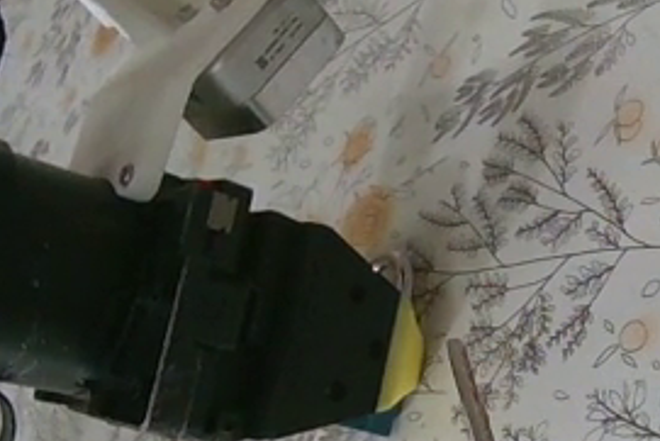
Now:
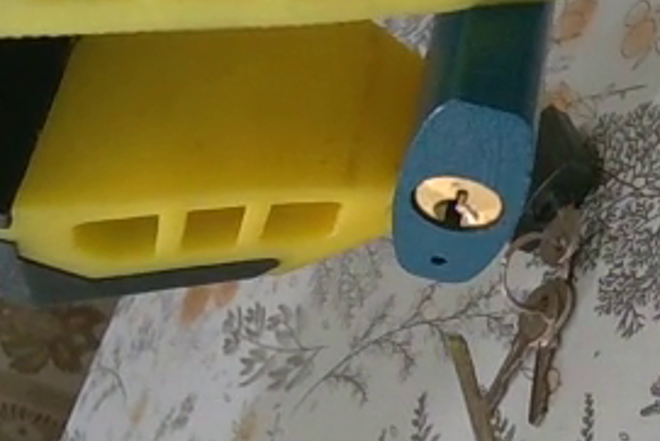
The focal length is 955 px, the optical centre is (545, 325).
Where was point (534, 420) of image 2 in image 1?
out of view
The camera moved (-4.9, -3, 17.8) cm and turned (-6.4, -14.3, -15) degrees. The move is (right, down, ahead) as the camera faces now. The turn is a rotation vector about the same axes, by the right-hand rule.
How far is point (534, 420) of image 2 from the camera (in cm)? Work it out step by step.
In image 1: out of view, so can't triangulate
Estimated depth ≈ 23.7 cm
